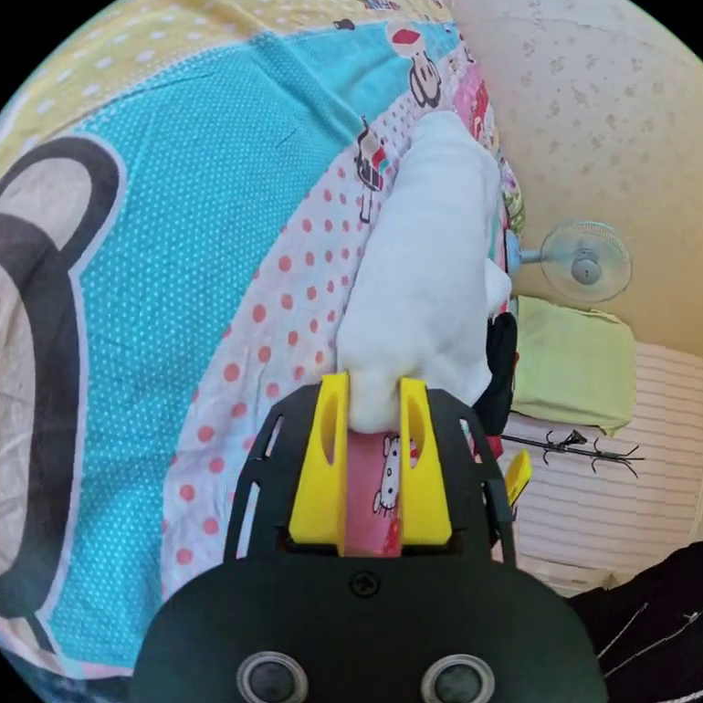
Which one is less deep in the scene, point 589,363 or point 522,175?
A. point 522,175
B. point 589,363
A.
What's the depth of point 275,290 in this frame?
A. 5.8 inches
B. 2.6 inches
A.
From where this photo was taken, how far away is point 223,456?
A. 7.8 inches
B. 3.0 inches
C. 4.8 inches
C.
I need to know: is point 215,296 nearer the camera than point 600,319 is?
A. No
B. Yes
B.
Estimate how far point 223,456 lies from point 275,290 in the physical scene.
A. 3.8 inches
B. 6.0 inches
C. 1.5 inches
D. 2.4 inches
A.
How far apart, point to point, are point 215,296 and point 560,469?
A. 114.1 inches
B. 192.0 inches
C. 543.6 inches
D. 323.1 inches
A.
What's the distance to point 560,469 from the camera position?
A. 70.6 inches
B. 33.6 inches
A.
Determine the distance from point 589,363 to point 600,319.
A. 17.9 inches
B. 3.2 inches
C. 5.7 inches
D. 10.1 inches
A.
